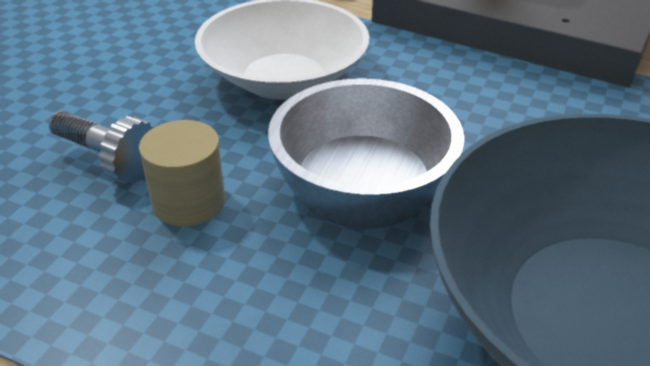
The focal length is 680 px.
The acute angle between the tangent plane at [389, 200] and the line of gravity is 11 deg.
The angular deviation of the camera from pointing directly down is 50 deg.
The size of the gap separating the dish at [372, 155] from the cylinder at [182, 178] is 0.02m.
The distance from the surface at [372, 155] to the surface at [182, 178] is 0.09m.
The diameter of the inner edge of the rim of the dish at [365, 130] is 0.07m.
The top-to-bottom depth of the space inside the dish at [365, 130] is 0.02m.
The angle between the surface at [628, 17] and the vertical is 90 deg.
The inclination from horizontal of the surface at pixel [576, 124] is 78 deg.
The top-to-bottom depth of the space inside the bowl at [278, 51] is 0.02m.
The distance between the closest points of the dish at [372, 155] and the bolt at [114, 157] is 0.05m.
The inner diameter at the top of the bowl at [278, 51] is 0.08m.
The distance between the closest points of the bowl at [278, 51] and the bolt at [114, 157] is 0.05m.
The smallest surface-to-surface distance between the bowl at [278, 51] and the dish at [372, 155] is 0.01m.
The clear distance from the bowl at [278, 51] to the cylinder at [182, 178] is 0.05m.
